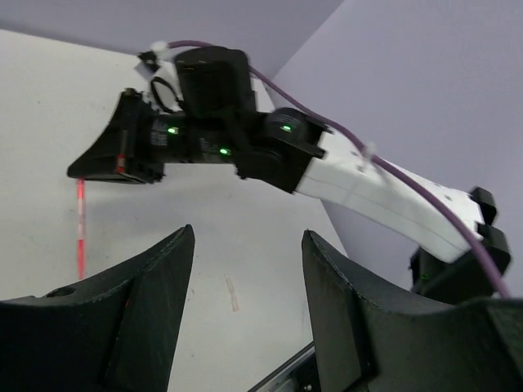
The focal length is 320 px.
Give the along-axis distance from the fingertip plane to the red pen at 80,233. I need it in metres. That'd be 0.172 m.
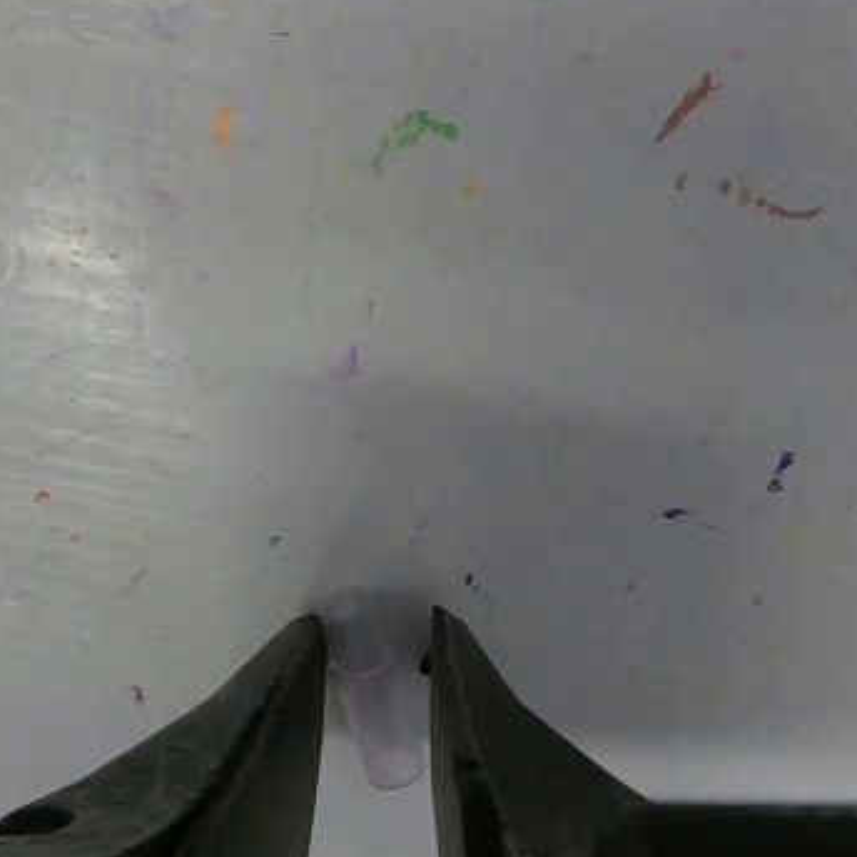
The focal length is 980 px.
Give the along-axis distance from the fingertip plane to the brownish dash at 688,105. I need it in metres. That'd be 0.030 m.
